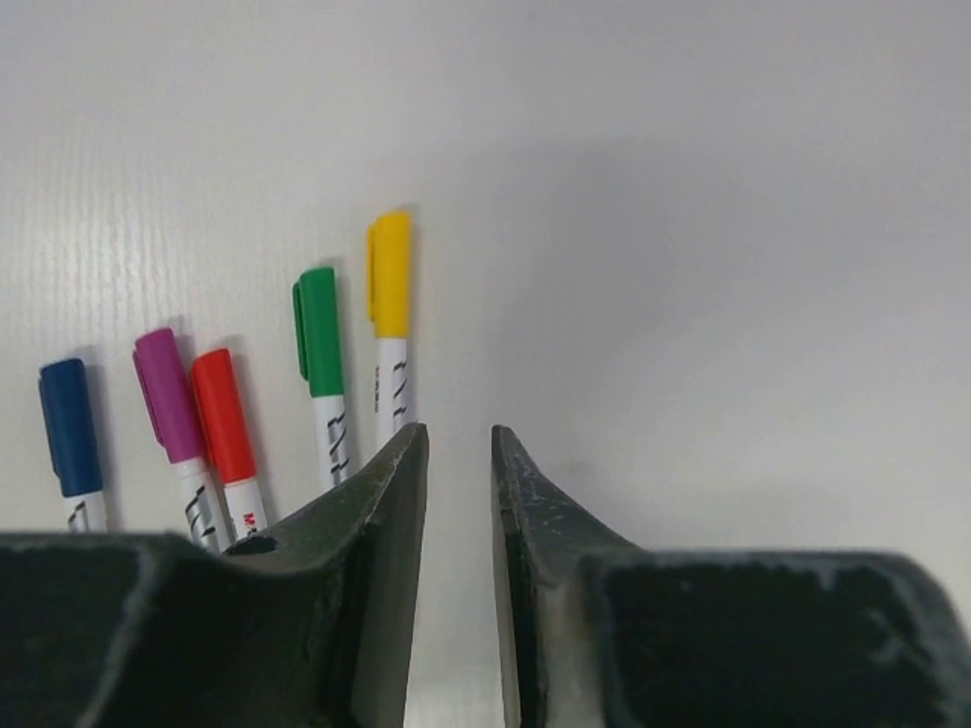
Determine the physical width of the yellow cap @ (389,235). Tell me briefly.
roughly 1.3 cm
Width of the green cap @ (314,291) please. Tell me briefly.
My estimate is 1.5 cm.
How far is the pen barrel @ (85,508) from where the picture was taken? Tell me briefly.
18.0 cm or so.
Next: overall length of the green cap @ (314,291). Tell me briefly.
4.0 cm or so.
Can you estimate how long the yellow cap @ (389,235) is? Tell me briefly.
About 4.1 cm.
